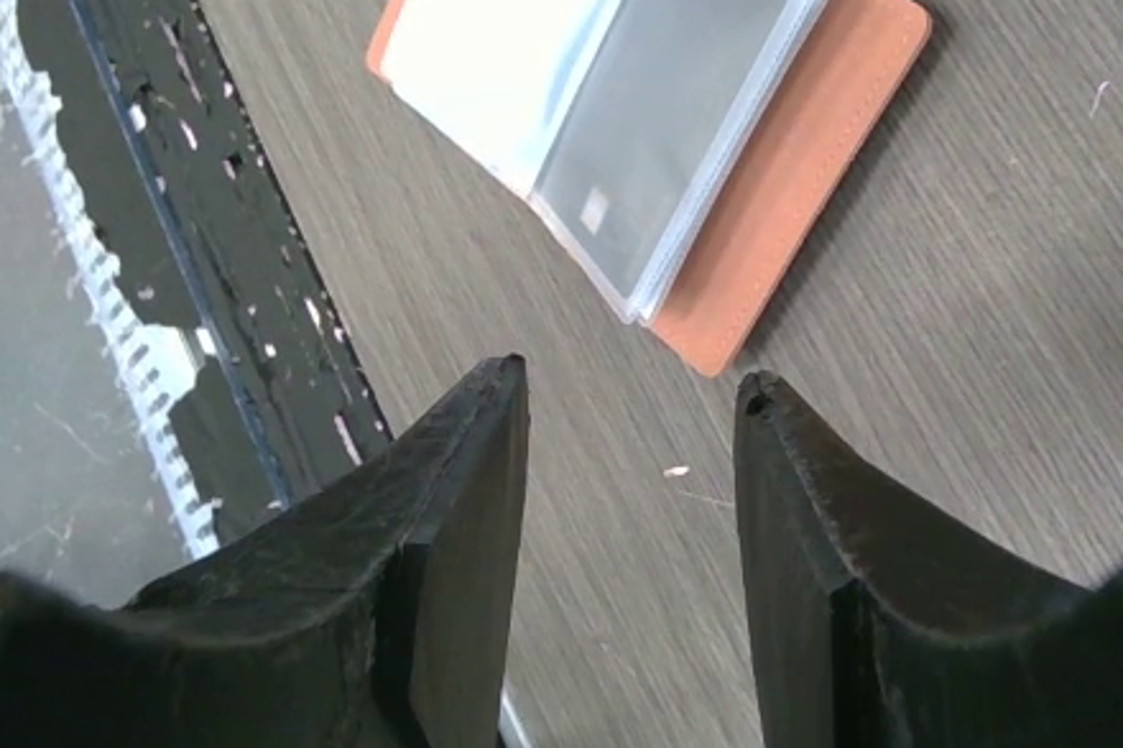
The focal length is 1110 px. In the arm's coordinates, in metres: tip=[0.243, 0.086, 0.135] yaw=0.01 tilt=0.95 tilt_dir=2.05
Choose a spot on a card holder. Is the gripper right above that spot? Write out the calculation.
Card holder: pixel (613, 57)
Where the gripper would land: (924, 308)
Gap right in the image ~ -0.077 m
Gap up in the image ~ 0.061 m
Image right, in the arm's axes = (cos(yaw), sin(yaw)) = (cos(0.01), sin(0.01)) = (1.000, 0.010)
Image up, in the arm's axes = (-sin(yaw), cos(yaw)) = (-0.010, 1.000)
Move = gap right * image right + gap up * image up = -0.077 * (1.000, 0.010) + 0.061 * (-0.010, 1.000) = (-0.078, 0.060) m
Target = tip + move = (0.243, 0.086) + (-0.078, 0.060) = (0.165, 0.146) m
Length of the move = sqrt((-0.078)**2 + 0.060**2) = 0.098 m
Lined up (within 0.02 m)? 0.098 >= 0.02, so no
